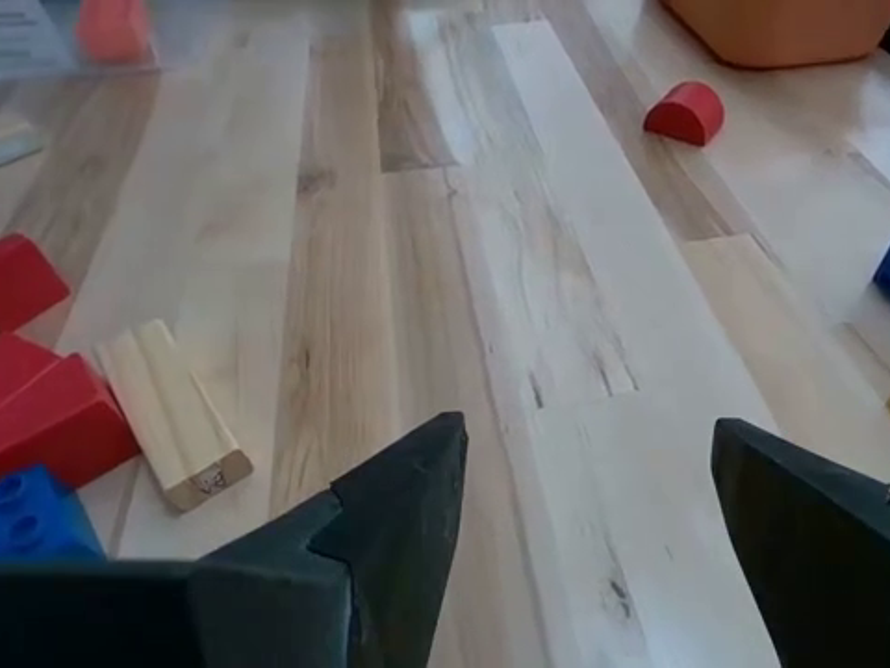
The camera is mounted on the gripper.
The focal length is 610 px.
Input: Suppose a sheet of paper hides the photo's right half. Would most of the orange bin @ [761, 34] be hidden?
Output: yes
Input: If this image were projected onto a see-through screen, is the orange bin @ [761, 34] on the right or left for viewers on the projector's side?
Output: right
